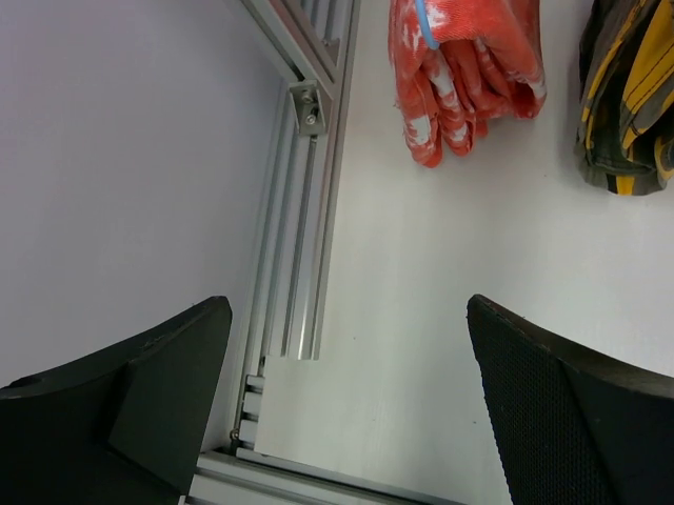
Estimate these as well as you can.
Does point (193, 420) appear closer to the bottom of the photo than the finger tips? Yes.
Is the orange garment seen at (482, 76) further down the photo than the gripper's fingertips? No.
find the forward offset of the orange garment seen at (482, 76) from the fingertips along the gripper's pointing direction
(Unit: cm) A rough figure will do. Roughly 20cm.
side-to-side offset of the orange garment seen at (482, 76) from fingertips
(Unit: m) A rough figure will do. 0.10m to the right.
